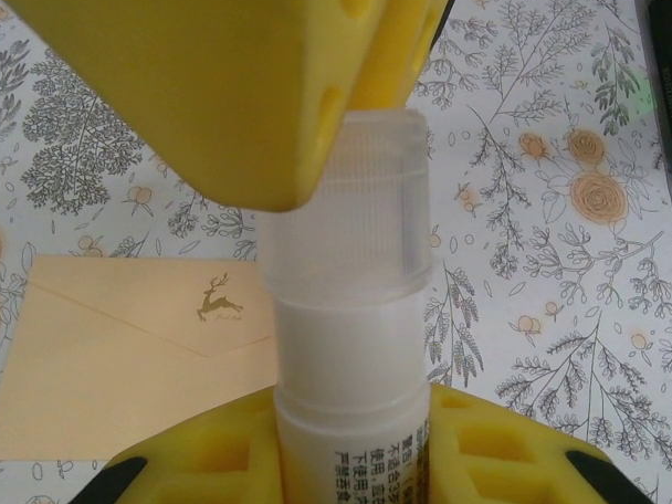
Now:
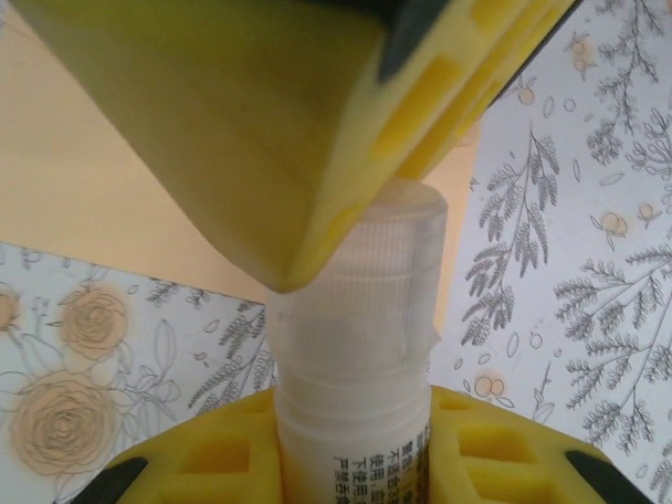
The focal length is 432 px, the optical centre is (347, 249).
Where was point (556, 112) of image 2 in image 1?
[460, 247]
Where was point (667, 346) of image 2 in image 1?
[600, 416]
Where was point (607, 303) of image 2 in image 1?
[541, 391]
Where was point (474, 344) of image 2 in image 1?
hidden
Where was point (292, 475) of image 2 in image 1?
on the gripper
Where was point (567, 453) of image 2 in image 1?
on the gripper
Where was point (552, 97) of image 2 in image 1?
[454, 237]
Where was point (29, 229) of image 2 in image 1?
[62, 442]
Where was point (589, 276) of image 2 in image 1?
[521, 372]
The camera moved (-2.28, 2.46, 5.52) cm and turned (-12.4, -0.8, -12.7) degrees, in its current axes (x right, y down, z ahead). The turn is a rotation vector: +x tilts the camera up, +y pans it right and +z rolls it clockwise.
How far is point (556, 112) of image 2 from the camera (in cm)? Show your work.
Same point in image 1: (460, 247)
Lens distortion: small
With the camera's turn undone = (460, 247) rotated by (12.4, 0.8, 12.7) degrees = (477, 179)
Disparity in x = 477 − 556 = -79 px
Pixels from centre = 477 − 347 = 130 px
Depth = (focal length × move right − pixels from centre × move ahead) ÷ disparity = (432 × (-2.28) − 130 × 5.52) ÷ (-79) = (-984.96 − 717.6) ÷ (-79) = -1702.56 ÷ (-79) = 21.6 cm
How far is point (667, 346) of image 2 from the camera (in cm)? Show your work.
Same point in image 1: (600, 416)
Lens distortion: small
With the camera's turn undone = (600, 416) rotated by (12.4, 0.8, 12.7) degrees = (560, 365)
Disparity in x = 560 − 667 = -107 px
Pixels from centre = 560 − 347 = 213 px
Depth = (focal length × move right − pixels from centre × move ahead) ÷ disparity = (432 × (-2.28) − 213 × 5.52) ÷ (-107) = (-984.96 − 1175.76) ÷ (-107) = -2160.72 ÷ (-107) = 20.2 cm
